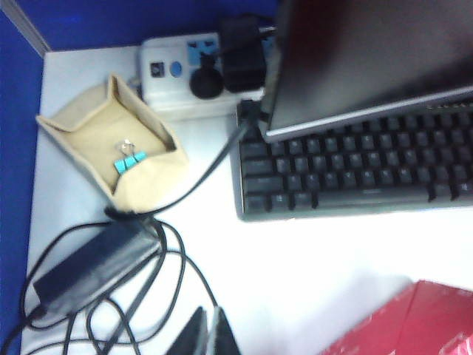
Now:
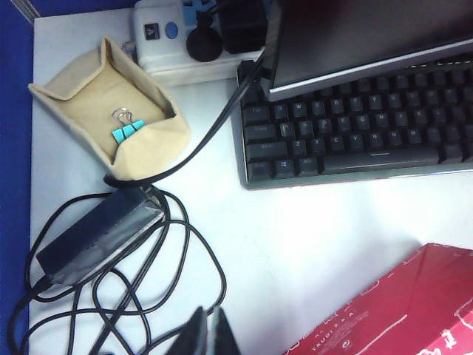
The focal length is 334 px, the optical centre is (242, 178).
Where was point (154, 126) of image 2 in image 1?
[155, 159]
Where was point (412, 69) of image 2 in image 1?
[403, 113]
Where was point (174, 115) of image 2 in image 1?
[175, 148]
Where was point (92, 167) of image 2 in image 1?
[93, 197]
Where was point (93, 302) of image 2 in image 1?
[86, 331]
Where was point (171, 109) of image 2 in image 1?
[172, 143]
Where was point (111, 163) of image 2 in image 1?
[112, 193]
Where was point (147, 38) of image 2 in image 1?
[152, 75]
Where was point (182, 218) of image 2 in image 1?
[178, 249]
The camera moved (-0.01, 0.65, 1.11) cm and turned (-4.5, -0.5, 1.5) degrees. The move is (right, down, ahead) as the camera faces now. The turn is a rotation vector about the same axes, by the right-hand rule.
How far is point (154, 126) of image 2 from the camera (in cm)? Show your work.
Match in image 1: (155, 159)
Lens distortion: small
Corrected for the turn = (155, 159) rotated by (4.5, 0.5, -1.5) degrees = (157, 135)
Disparity in y = 135 - 126 = 9 px, too small to triangulate
Estimated depth ~ 33.6 cm
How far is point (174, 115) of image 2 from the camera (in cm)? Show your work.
Match in image 1: (175, 148)
Lens distortion: small
Corrected for the turn = (175, 148) rotated by (4.5, 0.5, -1.5) degrees = (176, 123)
Disparity in y = 123 - 115 = 8 px, too small to triangulate
Estimated depth ~ 34.0 cm
